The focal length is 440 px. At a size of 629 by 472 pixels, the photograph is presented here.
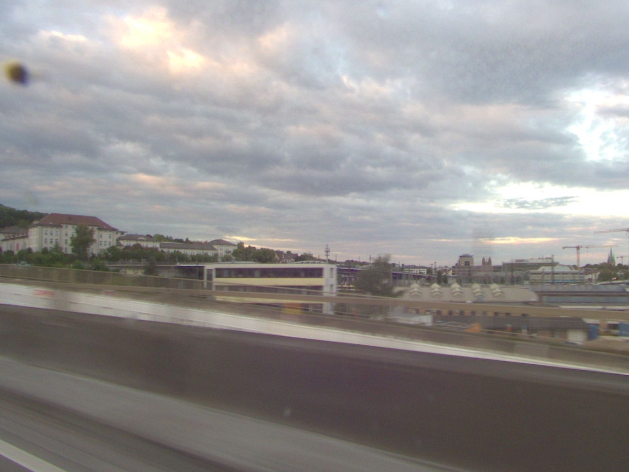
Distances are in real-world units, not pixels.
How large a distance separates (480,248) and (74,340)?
11843 millimetres

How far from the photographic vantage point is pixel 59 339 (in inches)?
223

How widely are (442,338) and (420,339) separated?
80 cm

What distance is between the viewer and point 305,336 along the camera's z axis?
40.0 ft

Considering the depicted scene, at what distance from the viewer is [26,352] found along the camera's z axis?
6.05 m

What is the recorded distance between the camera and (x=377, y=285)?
6334 centimetres

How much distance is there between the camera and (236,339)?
44.9ft

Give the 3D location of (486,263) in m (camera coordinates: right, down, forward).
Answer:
(5.66, 0.85, 14.08)

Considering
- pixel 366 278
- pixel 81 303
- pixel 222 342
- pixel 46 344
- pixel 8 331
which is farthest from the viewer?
pixel 366 278

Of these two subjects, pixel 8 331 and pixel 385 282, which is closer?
pixel 8 331

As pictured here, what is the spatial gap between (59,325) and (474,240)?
12197mm

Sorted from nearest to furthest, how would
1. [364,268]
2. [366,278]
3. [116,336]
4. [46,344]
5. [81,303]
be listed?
[116,336] < [46,344] < [81,303] < [366,278] < [364,268]

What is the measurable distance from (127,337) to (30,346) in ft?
6.78

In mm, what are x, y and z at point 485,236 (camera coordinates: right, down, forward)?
(5724, 3, 14280)

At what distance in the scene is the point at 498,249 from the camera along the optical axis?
553 inches

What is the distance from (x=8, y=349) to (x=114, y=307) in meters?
11.5

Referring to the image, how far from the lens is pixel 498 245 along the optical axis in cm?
1388

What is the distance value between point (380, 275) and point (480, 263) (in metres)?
49.6

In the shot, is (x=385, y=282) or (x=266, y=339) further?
(x=385, y=282)

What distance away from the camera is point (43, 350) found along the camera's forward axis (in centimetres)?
582

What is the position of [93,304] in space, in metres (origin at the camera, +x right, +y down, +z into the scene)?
(-8.51, 2.58, 18.04)

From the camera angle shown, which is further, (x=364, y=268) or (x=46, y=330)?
(x=364, y=268)

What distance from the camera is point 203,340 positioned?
15043 mm
